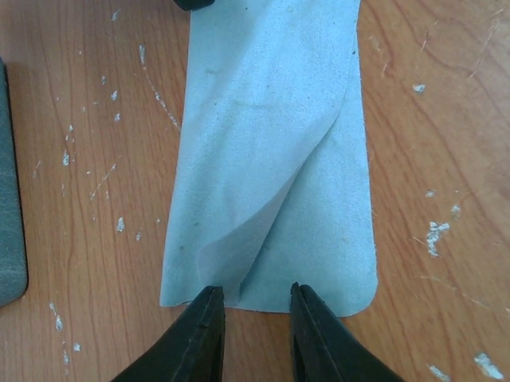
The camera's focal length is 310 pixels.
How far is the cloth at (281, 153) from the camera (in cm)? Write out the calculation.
True span ≈ 6.9 cm
Edges: (180, 148), (366, 158)
Apparent span = √((366 − 180)² + (158 − 148)²) = 186 px
Depth = focal length × true span / apparent span = 310 × 6.9 / 186 = 11.5 cm
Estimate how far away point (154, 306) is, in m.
0.125
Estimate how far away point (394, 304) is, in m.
0.088
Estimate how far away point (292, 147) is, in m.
0.107
